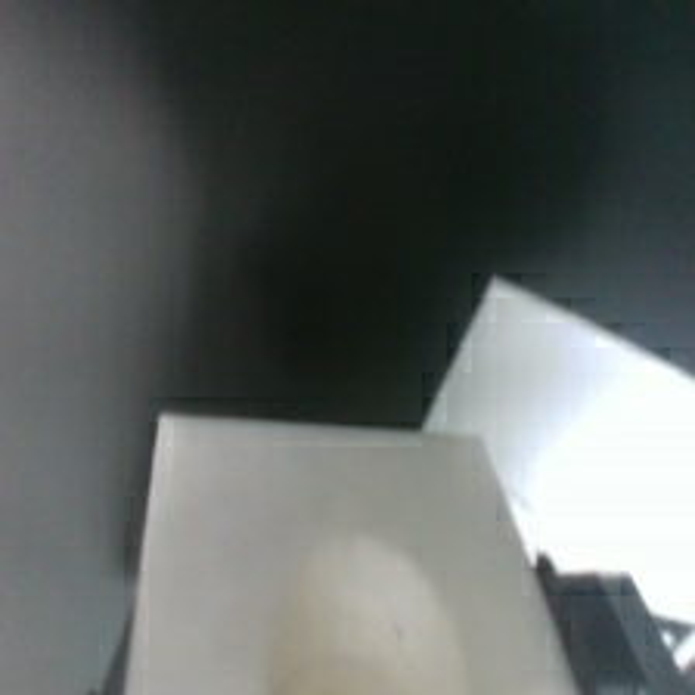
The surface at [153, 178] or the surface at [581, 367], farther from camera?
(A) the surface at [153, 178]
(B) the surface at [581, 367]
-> B
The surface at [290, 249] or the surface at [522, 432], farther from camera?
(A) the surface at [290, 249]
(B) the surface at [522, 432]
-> B
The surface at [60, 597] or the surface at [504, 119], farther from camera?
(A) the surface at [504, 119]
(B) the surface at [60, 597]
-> B
